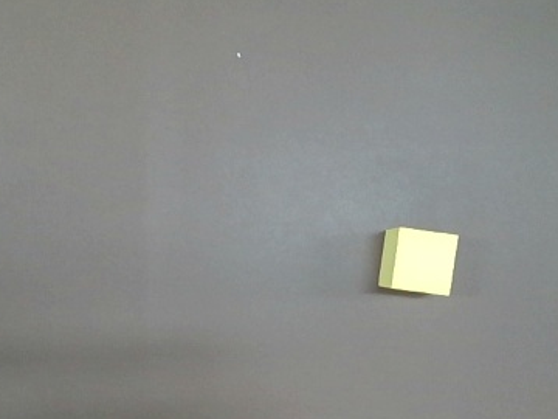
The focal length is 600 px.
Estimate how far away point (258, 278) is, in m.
0.655
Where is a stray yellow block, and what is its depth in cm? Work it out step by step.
Location: (420, 258)
Opposite edges: (414, 290), (422, 230)
Size in pixels = sqrt((422 - 414)^2 + (290 - 230)^2) = 61 px
Actual size: about 6.0 cm
Depth = focal length * actual size / size in pixels = 600 * 6.0 / 61 = 59.0 cm
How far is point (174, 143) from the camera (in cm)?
64.3
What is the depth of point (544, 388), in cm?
66.8
